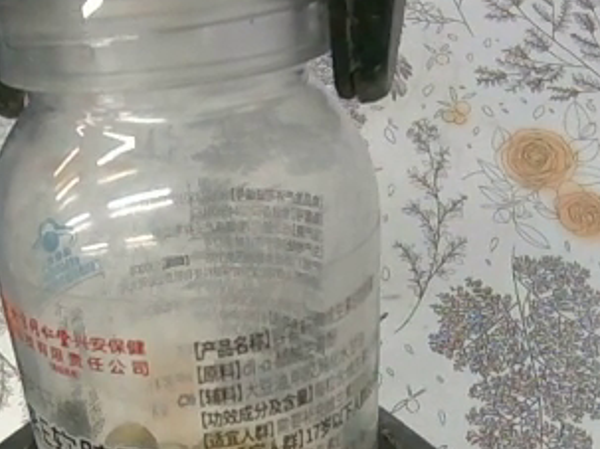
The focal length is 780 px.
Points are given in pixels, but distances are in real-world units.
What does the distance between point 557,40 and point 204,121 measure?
1.475ft

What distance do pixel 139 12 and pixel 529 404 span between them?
0.348m

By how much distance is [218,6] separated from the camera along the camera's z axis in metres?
0.076

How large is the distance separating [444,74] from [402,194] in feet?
0.283

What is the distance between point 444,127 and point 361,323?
0.377 meters

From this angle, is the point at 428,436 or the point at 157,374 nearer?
the point at 157,374

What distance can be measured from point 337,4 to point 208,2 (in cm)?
1.6

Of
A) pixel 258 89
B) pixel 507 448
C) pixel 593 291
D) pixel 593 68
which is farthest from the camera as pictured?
pixel 593 68

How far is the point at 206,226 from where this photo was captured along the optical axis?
0.082 metres

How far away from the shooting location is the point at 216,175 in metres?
0.082

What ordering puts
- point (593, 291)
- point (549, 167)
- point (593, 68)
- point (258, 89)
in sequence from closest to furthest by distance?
1. point (258, 89)
2. point (593, 291)
3. point (549, 167)
4. point (593, 68)

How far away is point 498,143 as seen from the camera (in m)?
0.455

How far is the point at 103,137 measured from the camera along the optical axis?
0.081m

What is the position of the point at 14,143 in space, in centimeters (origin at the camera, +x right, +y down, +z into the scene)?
(-3.4, -1.0, 9.1)

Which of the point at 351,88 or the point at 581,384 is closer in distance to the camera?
the point at 351,88

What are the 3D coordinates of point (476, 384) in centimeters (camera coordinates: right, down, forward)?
(8.6, 7.9, 38.5)

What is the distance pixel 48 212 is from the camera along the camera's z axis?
0.275ft

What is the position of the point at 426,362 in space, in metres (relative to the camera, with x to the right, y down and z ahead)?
(0.063, 0.070, 0.392)

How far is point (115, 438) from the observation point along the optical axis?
0.087 m

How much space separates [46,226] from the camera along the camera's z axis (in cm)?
8.4

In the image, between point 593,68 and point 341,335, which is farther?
point 593,68

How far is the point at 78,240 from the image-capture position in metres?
0.082

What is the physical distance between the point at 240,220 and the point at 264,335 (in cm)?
1.3
